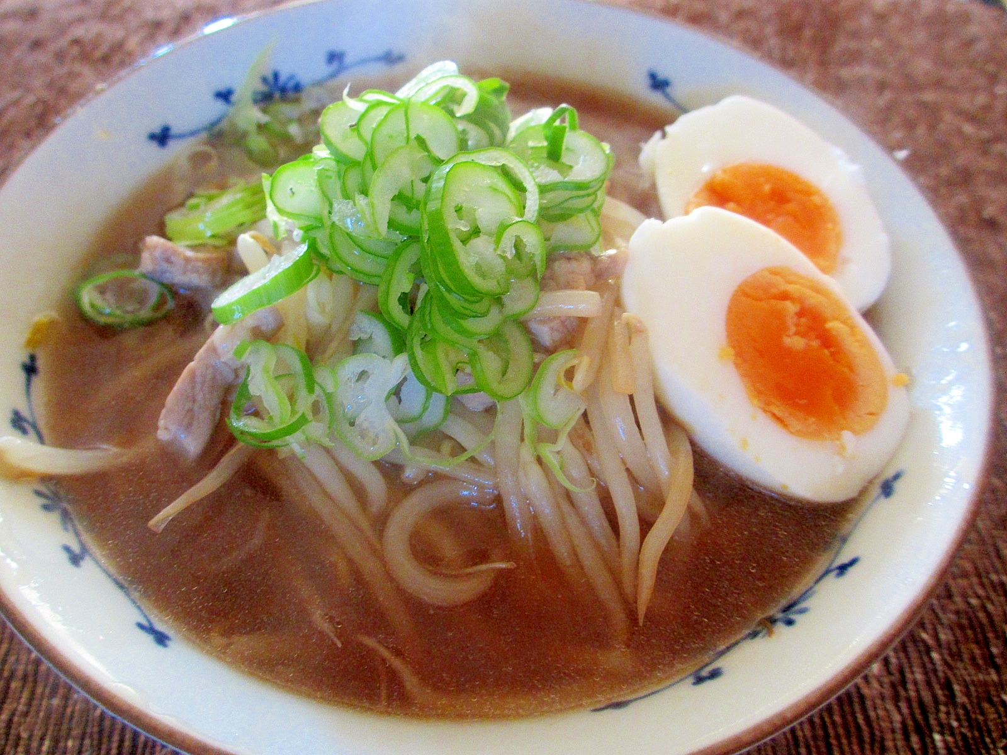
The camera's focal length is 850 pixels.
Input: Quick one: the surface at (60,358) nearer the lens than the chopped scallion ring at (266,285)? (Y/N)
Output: N.
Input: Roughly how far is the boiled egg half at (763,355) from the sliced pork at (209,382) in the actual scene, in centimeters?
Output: 9.6 centimeters.
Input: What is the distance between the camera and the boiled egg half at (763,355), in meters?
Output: 0.144 meters.
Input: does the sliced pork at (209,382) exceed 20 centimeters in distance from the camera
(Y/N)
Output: N.
